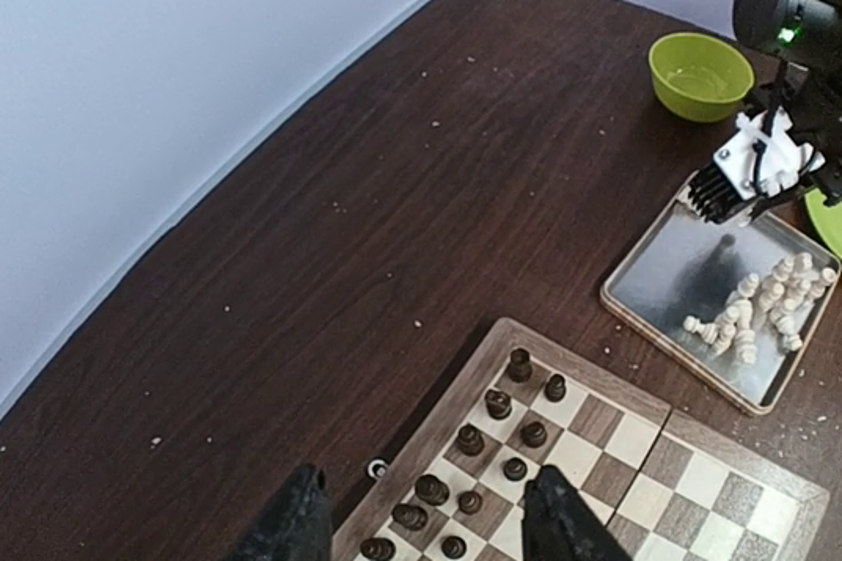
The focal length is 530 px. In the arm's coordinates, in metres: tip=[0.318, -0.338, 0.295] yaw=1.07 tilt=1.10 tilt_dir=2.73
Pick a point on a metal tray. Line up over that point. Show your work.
Metal tray: pixel (687, 263)
Where the gripper would land: (497, 546)
Error right in the image ≈ 0.175 m
Error up in the image ≈ 0.209 m
Image right, in the arm's axes = (cos(yaw), sin(yaw)) = (cos(1.07), sin(1.07)) = (0.480, 0.877)
Image up, in the arm's axes = (-sin(yaw), cos(yaw)) = (-0.877, 0.480)
Move = error right * image right + error up * image up = 0.175 * (0.480, 0.877) + 0.209 * (-0.877, 0.480) = (-0.099, 0.254) m
Goal = tip + move = (0.318, -0.338) + (-0.099, 0.254) = (0.219, -0.084) m
Length of the move = sqrt((-0.099)^2 + 0.254^2) = 0.273 m
Lined up before the move (within 0.02 m)? 0.273 >= 0.02, so no
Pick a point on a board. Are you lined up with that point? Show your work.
Board: pixel (691, 500)
Where the gripper would land: (497, 546)
Error right in the image ≈ 0.131 m
Error up in the image ≈ 0.015 m
Image right, in the arm's axes = (cos(yaw), sin(yaw)) = (cos(1.07), sin(1.07)) = (0.480, 0.877)
Image up, in the arm's axes = (-sin(yaw), cos(yaw)) = (-0.877, 0.480)
Move = error right * image right + error up * image up = 0.131 * (0.480, 0.877) + 0.015 * (-0.877, 0.480) = (0.050, 0.122) m
Goal = tip + move = (0.318, -0.338) + (0.050, 0.122) = (0.368, -0.216) m
Length of the move = sqrt(0.050^2 + 0.122^2) = 0.132 m
Lined up (within 0.02 m)? 0.132 >= 0.02, so no
